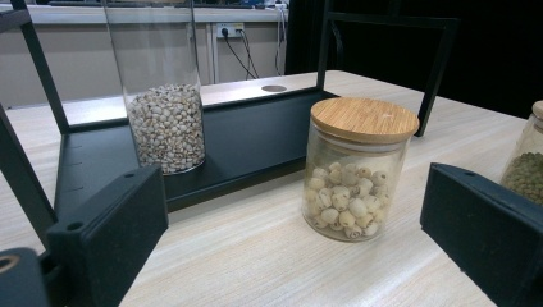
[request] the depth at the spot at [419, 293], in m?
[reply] 0.164 m.
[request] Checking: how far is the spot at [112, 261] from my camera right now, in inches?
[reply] 2.6 in.
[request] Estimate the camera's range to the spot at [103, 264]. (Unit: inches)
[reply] 2.4 in.
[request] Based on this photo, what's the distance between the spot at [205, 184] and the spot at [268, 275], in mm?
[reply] 104 mm.
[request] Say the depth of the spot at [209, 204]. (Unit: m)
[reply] 0.235 m.
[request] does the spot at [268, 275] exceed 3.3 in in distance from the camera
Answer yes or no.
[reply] Yes.
